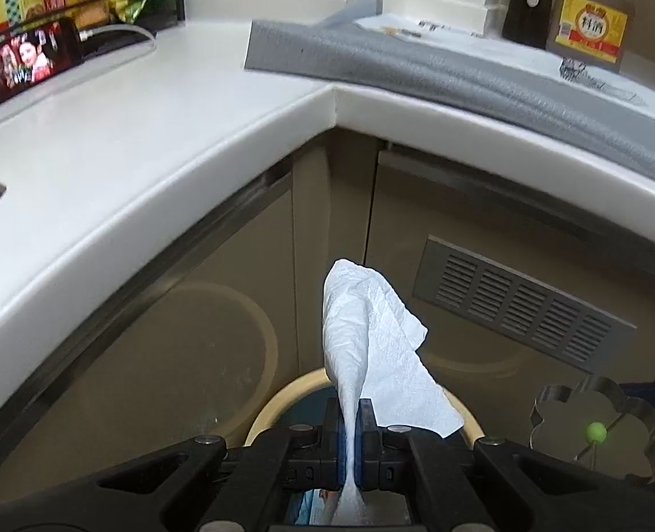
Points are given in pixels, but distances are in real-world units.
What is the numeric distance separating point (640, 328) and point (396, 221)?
10.31 inches

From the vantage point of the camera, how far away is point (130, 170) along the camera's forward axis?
0.775 ft

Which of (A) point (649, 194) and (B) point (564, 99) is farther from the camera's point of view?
(B) point (564, 99)

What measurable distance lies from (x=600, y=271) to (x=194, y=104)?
366 mm

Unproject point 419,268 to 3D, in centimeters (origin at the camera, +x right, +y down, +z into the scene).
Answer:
(9.3, 0.2, 43.2)

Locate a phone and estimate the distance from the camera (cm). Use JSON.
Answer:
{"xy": [29, 61], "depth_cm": 40.3}

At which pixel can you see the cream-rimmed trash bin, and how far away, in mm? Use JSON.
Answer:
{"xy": [277, 409], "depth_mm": 467}

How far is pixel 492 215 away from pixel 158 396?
0.312 m

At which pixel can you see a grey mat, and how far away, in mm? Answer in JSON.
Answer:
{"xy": [478, 76], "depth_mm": 294}

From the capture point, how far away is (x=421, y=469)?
0.255 feet

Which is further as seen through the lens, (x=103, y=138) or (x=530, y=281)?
(x=530, y=281)

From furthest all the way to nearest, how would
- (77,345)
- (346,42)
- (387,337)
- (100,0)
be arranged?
(100,0) > (346,42) > (77,345) > (387,337)

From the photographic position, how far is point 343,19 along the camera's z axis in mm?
492

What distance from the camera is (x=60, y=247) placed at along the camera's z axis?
0.604 feet

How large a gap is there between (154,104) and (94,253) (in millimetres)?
181

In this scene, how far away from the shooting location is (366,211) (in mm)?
426

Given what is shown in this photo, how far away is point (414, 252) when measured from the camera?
42.4cm

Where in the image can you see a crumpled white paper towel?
[369,335]

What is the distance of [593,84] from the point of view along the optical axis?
42.7cm

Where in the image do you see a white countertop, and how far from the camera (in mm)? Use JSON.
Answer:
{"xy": [133, 110], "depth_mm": 314}

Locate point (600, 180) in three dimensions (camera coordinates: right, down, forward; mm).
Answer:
(197, -67, 264)

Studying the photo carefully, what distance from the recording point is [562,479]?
6.9 centimetres
